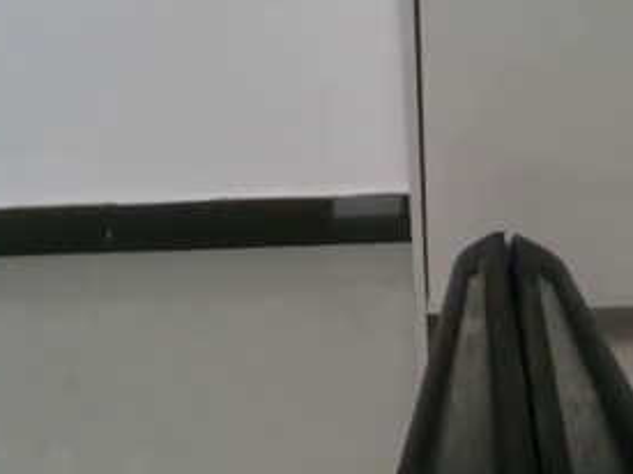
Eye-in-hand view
Q1. depth of the closed door at 599,56
[inches]
A1. 18

Q2. Estimate the distance from the camera to the spot at 521,70. [inches]
A2. 18

Q3. What distance separates the spot at 196,318 from the closed door at 599,56 (inches)?
A3. 20

Q4. What is the distance between the camera and the spot at 231,79 (inches)?
A4. 30

Q5. The spot at 164,3 — depth (inches)?
A5. 28

Q6. How far is the spot at 196,318 from me, looking through this camera (inches)?
A6. 32

